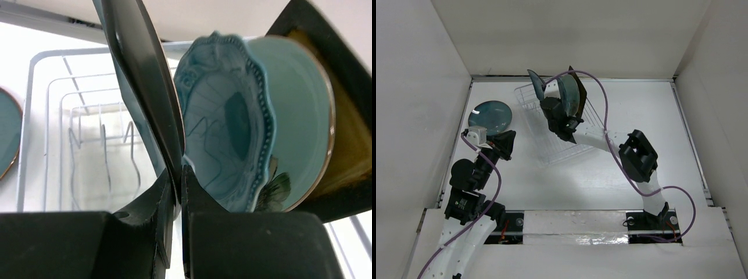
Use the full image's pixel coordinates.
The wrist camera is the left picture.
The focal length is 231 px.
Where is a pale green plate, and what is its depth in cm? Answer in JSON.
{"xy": [296, 116], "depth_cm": 20.2}
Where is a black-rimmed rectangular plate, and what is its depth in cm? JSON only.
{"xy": [343, 81], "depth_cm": 17.8}
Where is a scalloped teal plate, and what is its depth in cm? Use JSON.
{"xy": [223, 122], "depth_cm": 23.2}
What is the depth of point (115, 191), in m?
0.317
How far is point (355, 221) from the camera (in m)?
0.340
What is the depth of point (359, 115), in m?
0.168
